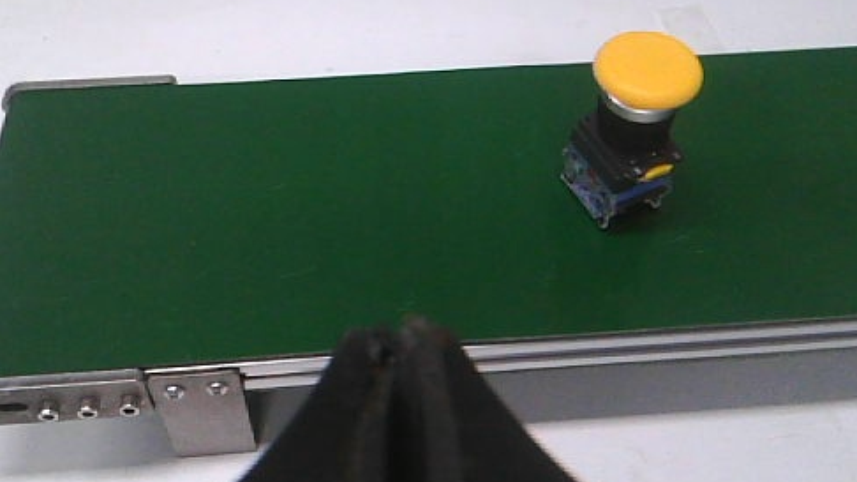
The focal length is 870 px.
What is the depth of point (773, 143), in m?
0.397
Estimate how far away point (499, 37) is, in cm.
54.4
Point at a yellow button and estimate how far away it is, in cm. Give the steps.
Pixel: (649, 71)
Edge pixels: (595, 70), (702, 70)
Size in the image = 702 − 595 = 107 px
Actual size ≈ 3.8 cm
Depth = focal length × actual size ÷ size in the image = 870 × 3.8 ÷ 107 = 30.9 cm
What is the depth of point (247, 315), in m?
0.335
